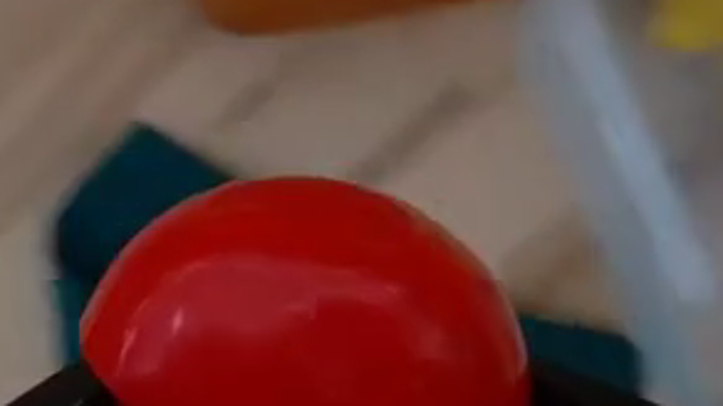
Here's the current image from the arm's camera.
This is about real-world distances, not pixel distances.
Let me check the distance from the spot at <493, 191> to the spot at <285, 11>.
Around 3 inches.

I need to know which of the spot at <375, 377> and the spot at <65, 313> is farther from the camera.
That would be the spot at <65, 313>.

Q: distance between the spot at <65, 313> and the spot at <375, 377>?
I'd say 6 inches.

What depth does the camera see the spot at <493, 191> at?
Around 10 inches.

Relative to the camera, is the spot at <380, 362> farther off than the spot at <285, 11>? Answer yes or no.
no

